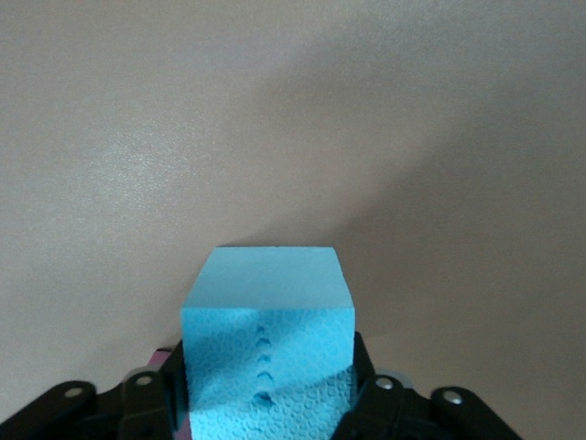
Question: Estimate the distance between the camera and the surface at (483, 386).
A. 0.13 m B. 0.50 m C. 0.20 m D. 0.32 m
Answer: C. 0.20 m

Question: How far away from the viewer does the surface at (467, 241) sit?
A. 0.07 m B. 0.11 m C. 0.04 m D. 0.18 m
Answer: D. 0.18 m

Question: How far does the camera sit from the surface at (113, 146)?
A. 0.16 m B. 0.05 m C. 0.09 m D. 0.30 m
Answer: A. 0.16 m

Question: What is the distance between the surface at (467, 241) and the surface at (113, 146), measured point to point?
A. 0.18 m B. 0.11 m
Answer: A. 0.18 m

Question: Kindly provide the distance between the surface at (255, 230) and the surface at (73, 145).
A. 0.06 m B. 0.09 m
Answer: B. 0.09 m

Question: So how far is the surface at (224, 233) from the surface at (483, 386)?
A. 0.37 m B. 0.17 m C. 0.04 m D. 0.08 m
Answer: B. 0.17 m

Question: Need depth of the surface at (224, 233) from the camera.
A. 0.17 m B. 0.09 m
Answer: A. 0.17 m

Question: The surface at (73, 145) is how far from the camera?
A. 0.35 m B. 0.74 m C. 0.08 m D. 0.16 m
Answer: D. 0.16 m

